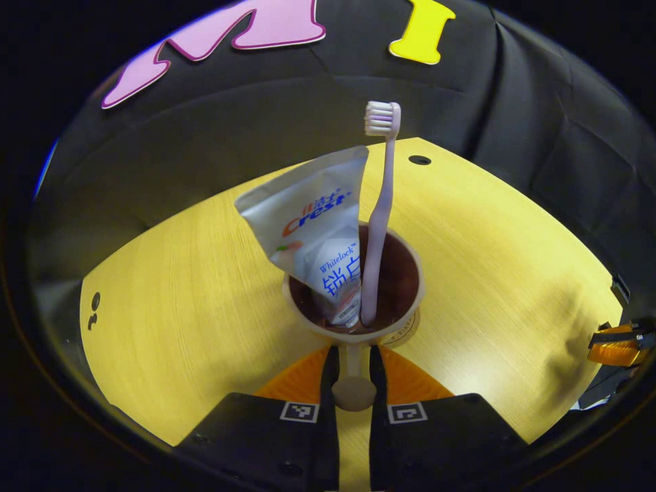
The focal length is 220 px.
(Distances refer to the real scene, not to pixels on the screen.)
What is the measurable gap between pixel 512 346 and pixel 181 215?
0.597 meters

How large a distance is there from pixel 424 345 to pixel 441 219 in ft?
0.707

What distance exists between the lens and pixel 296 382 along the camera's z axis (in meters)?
0.089

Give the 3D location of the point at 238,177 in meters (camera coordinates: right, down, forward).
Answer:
(-0.182, -0.154, 0.392)

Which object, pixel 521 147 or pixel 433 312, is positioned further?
pixel 521 147

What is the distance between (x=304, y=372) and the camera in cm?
10.1

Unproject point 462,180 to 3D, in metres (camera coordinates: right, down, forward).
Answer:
(0.275, -0.161, 0.374)

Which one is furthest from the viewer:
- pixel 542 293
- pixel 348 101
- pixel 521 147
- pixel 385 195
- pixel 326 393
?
pixel 521 147

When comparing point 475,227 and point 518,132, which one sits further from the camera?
point 518,132

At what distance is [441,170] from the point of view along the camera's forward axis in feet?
1.319

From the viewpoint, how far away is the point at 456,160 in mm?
435

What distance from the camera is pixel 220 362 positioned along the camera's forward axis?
19.1 centimetres

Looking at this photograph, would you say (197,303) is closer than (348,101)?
Yes

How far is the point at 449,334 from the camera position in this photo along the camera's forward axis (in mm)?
185

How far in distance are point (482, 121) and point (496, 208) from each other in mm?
432

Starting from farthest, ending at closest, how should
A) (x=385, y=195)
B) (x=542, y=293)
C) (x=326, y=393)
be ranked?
(x=542, y=293)
(x=385, y=195)
(x=326, y=393)

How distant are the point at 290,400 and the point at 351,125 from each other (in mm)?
497

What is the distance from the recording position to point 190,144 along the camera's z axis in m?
0.279

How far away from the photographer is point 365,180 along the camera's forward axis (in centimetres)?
39.1

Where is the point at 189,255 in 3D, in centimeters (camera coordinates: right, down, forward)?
(-22.8, 1.5, 30.7)

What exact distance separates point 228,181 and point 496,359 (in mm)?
526

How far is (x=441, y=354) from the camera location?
0.172 metres

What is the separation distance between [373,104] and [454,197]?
31.8cm
